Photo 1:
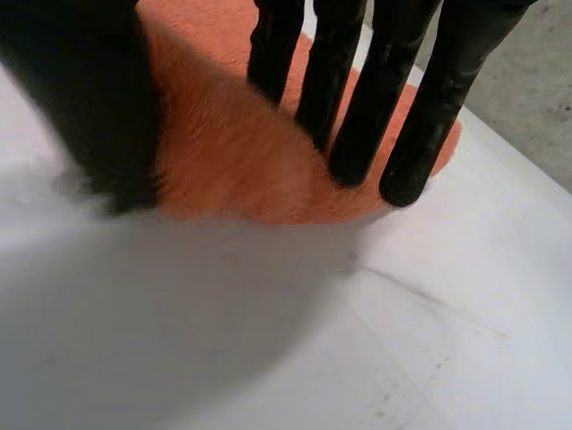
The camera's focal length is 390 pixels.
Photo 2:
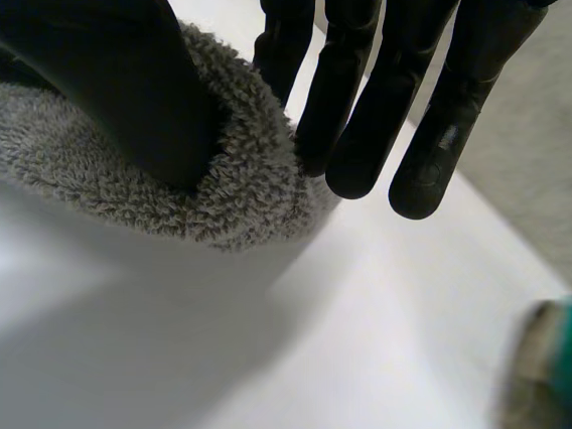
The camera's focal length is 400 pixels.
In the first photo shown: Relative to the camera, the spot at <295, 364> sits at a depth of four inches.
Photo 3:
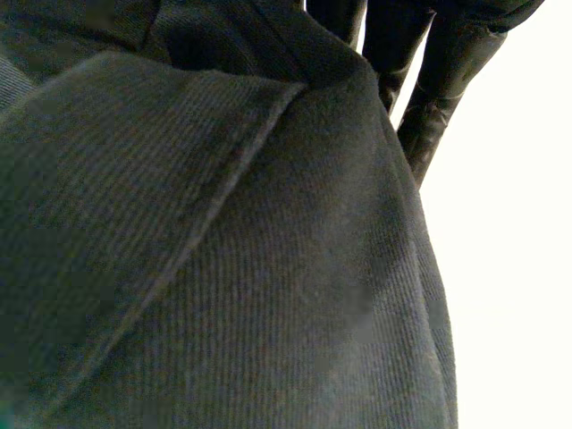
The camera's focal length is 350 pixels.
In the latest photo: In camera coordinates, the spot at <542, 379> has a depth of sixteen inches.
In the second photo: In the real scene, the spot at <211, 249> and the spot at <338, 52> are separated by four inches, point to point.
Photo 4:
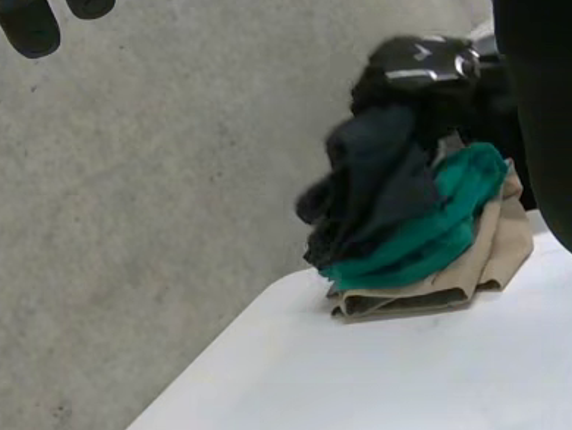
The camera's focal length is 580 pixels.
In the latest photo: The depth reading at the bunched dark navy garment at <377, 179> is twenty-five inches.
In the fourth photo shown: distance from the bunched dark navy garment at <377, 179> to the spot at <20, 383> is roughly eighteen inches
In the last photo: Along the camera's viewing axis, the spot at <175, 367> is thirty-three inches out.
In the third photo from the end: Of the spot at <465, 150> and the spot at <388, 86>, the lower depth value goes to the spot at <388, 86>.
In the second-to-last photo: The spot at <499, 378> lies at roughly sixteen inches from the camera.
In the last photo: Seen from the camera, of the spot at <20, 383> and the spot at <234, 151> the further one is the spot at <234, 151>.
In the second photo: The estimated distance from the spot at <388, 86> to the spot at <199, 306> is five inches.
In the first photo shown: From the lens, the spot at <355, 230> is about seven inches away.
